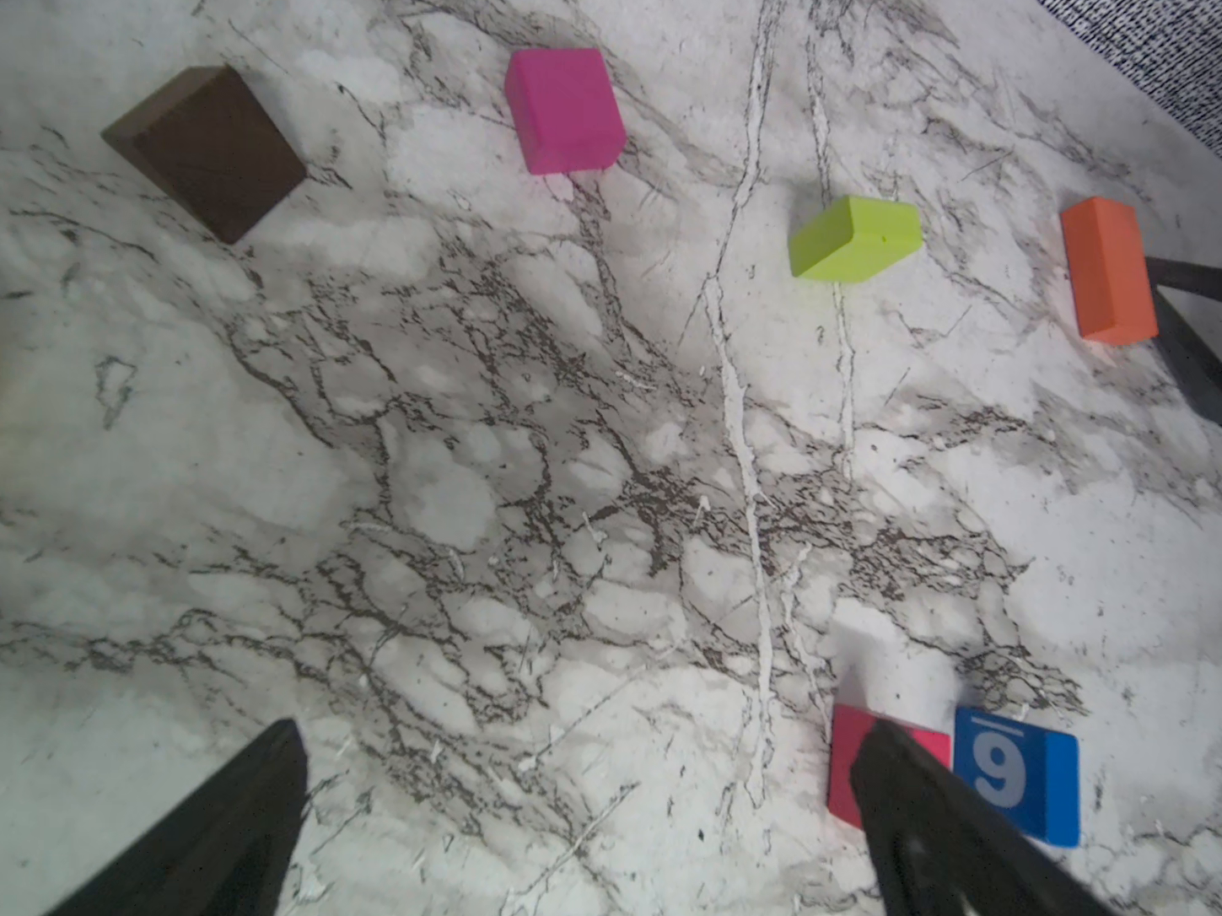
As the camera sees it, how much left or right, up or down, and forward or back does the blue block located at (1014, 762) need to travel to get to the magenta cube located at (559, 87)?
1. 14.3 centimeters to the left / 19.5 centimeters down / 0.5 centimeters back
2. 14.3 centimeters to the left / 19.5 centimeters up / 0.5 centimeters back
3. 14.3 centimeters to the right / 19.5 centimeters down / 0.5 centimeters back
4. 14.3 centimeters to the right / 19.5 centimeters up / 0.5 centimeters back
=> 2. 14.3 centimeters to the left / 19.5 centimeters up / 0.5 centimeters back
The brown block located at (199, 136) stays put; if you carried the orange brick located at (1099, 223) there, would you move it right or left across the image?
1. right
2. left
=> 2. left
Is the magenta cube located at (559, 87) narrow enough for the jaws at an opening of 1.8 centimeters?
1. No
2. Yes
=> 1. No
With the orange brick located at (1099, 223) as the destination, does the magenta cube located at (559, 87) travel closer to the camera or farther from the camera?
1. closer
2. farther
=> 2. farther
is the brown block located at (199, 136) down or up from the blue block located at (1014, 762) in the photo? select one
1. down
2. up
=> 2. up
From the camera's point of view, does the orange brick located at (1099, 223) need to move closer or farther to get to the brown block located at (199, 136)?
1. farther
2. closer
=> 2. closer
